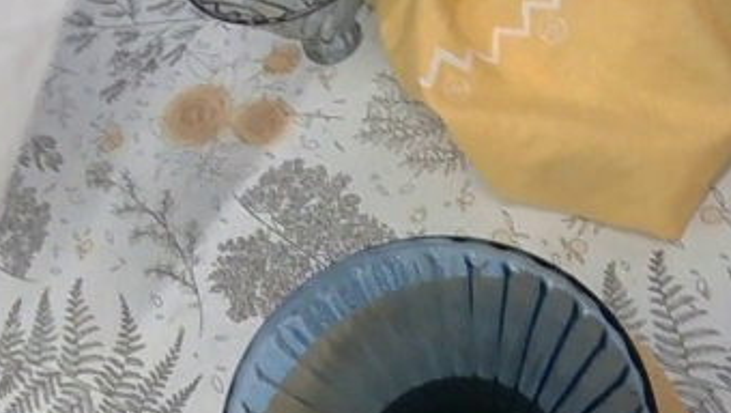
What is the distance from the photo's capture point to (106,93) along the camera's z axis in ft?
1.77

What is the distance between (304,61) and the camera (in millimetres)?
512

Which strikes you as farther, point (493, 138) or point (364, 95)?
point (364, 95)

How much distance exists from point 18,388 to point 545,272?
13.54 inches

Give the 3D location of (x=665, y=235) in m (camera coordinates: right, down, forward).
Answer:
(0.124, 0.013, 0.403)

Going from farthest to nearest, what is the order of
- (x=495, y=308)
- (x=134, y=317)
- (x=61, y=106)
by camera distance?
1. (x=61, y=106)
2. (x=134, y=317)
3. (x=495, y=308)

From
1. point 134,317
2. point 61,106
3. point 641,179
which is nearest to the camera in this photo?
point 641,179

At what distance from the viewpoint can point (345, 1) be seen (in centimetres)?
43.1

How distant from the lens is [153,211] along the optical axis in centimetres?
49.2

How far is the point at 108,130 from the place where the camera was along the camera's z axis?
52.6 cm

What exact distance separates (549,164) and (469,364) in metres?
0.17

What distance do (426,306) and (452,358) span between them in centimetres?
2.2

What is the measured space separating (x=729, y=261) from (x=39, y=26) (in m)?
0.29

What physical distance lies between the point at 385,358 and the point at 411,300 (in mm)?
21

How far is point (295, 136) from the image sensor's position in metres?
0.49

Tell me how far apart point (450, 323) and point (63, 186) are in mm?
345

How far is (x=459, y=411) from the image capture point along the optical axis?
9.91 inches

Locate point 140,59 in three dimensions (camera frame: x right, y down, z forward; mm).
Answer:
(-131, -85, 546)

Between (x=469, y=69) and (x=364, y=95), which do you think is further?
(x=364, y=95)

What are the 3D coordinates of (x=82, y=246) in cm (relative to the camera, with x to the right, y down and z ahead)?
(-15.3, 2.1, 49.3)

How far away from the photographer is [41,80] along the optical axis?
30.2 centimetres

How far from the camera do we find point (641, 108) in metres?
0.40

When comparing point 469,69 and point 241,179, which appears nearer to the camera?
point 469,69
